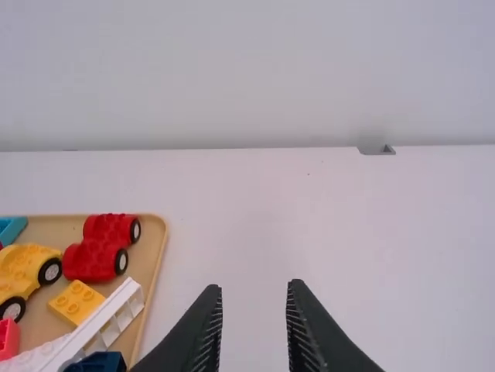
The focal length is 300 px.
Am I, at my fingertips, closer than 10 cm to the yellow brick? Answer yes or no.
No.
